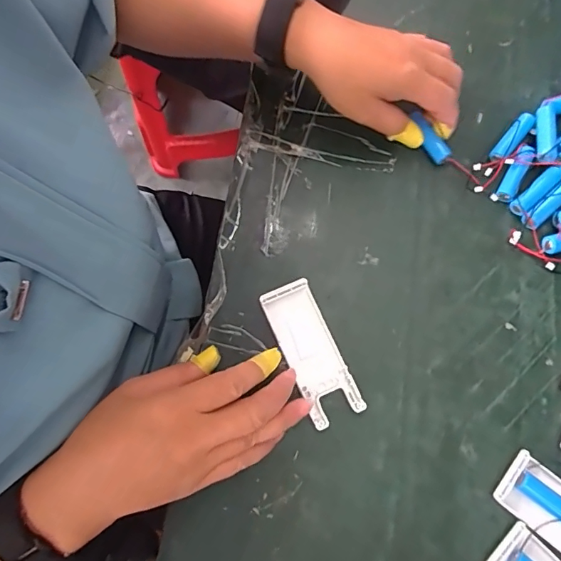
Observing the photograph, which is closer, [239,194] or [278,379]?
[278,379]

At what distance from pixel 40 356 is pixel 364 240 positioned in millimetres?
248

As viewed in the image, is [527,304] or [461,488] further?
[527,304]

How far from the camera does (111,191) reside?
310 mm

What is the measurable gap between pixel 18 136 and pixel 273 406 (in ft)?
0.722

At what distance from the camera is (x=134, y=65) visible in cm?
92.6

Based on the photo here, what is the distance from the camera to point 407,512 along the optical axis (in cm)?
31.2

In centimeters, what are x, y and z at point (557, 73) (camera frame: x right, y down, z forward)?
(24.6, -18.4, 40.2)

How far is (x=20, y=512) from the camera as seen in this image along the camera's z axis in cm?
26.3

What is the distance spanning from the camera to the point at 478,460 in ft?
1.050

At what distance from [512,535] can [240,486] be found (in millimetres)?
185

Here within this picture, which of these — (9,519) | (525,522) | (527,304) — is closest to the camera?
(9,519)

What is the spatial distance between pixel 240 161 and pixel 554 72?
0.292 meters

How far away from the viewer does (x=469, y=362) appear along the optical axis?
0.342m

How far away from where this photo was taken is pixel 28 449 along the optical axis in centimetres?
27.8

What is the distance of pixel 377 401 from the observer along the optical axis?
33.5 centimetres

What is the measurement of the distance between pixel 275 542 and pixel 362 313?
0.174 metres

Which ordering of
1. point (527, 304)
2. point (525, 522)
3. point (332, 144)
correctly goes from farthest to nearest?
point (332, 144) → point (527, 304) → point (525, 522)

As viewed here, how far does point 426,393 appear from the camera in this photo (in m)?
0.335

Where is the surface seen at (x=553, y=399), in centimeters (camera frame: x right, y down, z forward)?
(20.0, 8.7, 33.1)

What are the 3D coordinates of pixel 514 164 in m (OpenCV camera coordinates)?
(0.190, -0.095, 0.367)

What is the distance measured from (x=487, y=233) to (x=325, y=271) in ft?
0.443

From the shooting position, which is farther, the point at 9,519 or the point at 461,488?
the point at 461,488
